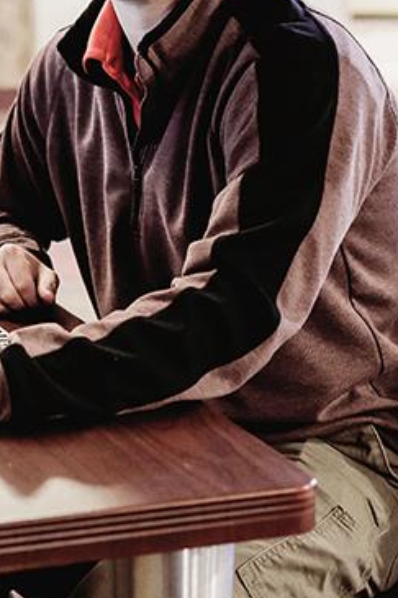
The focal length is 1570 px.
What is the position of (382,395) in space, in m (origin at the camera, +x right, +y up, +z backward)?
(0.19, -0.10, -1.65)

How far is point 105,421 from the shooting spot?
129 cm

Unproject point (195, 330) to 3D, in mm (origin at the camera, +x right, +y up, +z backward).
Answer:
(-3, -26, -1331)

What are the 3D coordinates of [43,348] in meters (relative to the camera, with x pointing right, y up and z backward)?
(-0.13, -0.04, -1.29)

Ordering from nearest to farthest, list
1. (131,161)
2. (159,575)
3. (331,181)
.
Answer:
1. (159,575)
2. (331,181)
3. (131,161)

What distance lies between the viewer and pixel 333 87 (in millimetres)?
1461

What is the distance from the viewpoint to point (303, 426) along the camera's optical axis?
1624 millimetres

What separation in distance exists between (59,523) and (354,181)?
51cm

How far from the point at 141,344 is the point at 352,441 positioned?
16.3 inches

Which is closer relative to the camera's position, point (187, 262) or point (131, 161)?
point (187, 262)

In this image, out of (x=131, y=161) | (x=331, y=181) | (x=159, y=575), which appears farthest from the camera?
(x=131, y=161)

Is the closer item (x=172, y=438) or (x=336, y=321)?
(x=172, y=438)

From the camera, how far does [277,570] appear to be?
1514 mm

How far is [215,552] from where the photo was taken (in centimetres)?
122

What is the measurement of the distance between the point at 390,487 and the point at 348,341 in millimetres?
163

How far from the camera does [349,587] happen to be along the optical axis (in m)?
1.57

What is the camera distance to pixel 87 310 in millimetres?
4632

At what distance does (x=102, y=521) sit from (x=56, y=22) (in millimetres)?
7974

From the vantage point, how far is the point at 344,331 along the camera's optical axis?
5.19 feet

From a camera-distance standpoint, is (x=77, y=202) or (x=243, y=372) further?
(x=77, y=202)

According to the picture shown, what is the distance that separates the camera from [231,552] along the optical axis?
124 centimetres

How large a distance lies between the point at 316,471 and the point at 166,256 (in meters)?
0.27

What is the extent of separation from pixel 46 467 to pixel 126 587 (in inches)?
4.9
